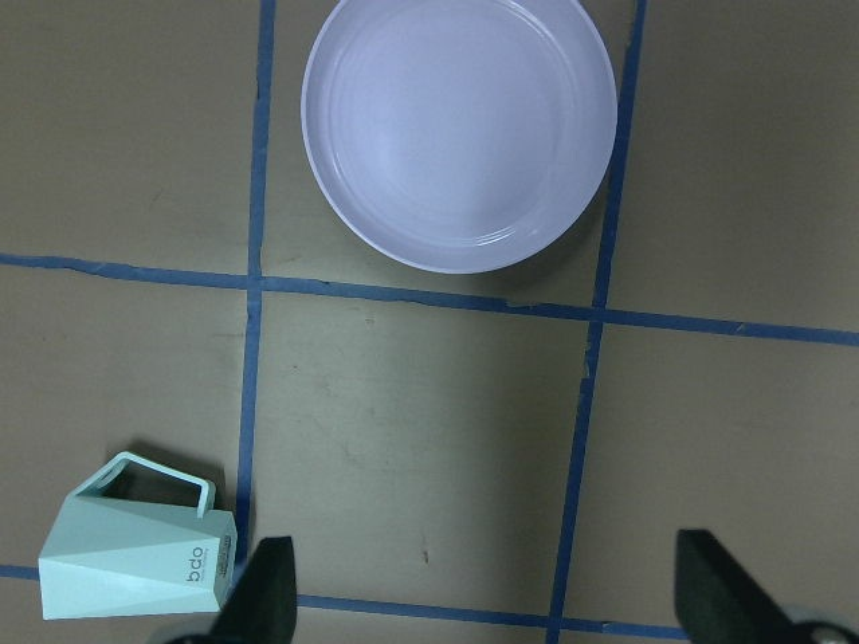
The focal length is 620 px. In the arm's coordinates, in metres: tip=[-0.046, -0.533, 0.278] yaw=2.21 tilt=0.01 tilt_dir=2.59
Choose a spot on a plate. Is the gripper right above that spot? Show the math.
Plate: at (461, 117)
Going straight down, the gripper lands at: (449, 360)
Error right in the picture ≈ 0.010 m
Error up in the picture ≈ 0.167 m
Picture right, in the arm's axes = (cos(yaw), sin(yaw)) = (cos(2.21), sin(2.21)) = (-0.597, 0.803)
Picture up, in the arm's axes = (-sin(yaw), cos(yaw)) = (-0.803, -0.597)
Move = error right * picture right + error up * picture up = 0.010 * (-0.597, 0.803) + 0.167 * (-0.803, -0.597) = (-0.140, -0.092) m
Goal = tip + move = (-0.046, -0.533) + (-0.140, -0.092) = (-0.186, -0.625) m
Distance to move = sqrt((-0.140)^2 + (-0.092)^2) = 0.168 m
Lined up (within 0.02 m)? 0.168 >= 0.02, so no
